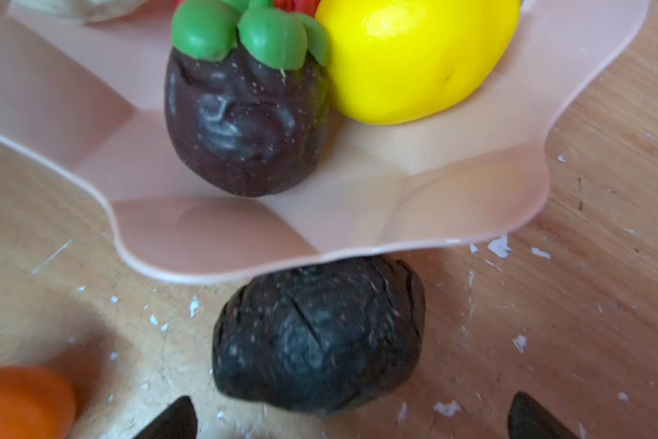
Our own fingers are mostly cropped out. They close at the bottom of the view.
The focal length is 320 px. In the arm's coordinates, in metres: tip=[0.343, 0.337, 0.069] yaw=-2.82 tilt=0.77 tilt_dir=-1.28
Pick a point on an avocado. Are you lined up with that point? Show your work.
Avocado: pixel (317, 335)
Going straight down, the gripper lands at: (355, 408)
Gap right in the picture ≈ -0.012 m
Gap up in the picture ≈ 0.020 m
Picture right, in the arm's axes = (cos(yaw), sin(yaw)) = (cos(-2.82), sin(-2.82)) = (-0.949, -0.316)
Picture up, in the arm's axes = (-sin(yaw), cos(yaw)) = (0.316, -0.949)
Move = gap right * picture right + gap up * picture up = -0.012 * (-0.949, -0.316) + 0.020 * (0.316, -0.949) = (0.018, -0.015) m
New position = tip + move = (0.343, 0.337) + (0.018, -0.015) = (0.361, 0.322) m
Distance to move = sqrt(0.018^2 + (-0.015)^2) = 0.023 m
Lined up (within 0.02 m)? 0.023 >= 0.02, so no
